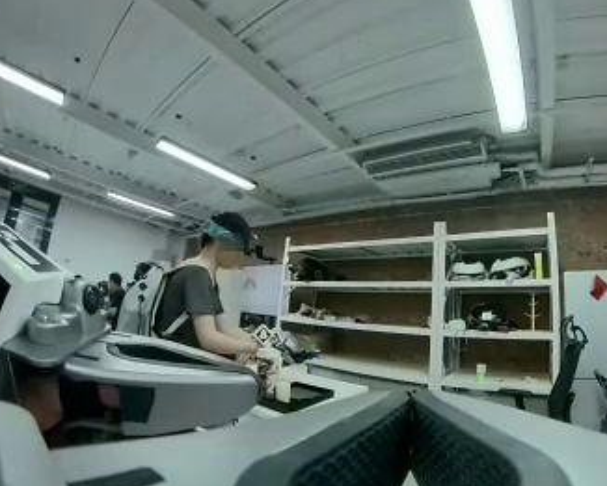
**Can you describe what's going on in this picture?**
A person in a dark T-shirt and headgear stands at a work surface, handling something with their hands in a workshop-like room. Behind them are white shelving units against a brick wall, with long bright lights on the ceiling. Grey and white machine parts fill the foreground.

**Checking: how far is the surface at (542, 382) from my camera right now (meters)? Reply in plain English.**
1.48 m, roughly.

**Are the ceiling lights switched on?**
Yes, the long ceiling lights are glowing.

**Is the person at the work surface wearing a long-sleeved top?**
No, their top has short sleeves.

